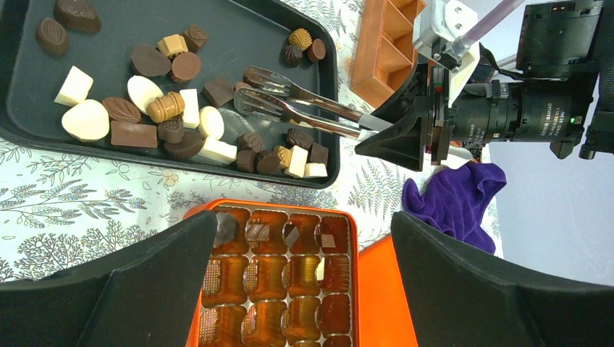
tool tip to the dark chocolate at (52, 35): 10 in
the fern-printed table covering lateral side: left
fingertips to the orange box at (295, 211): 7 in
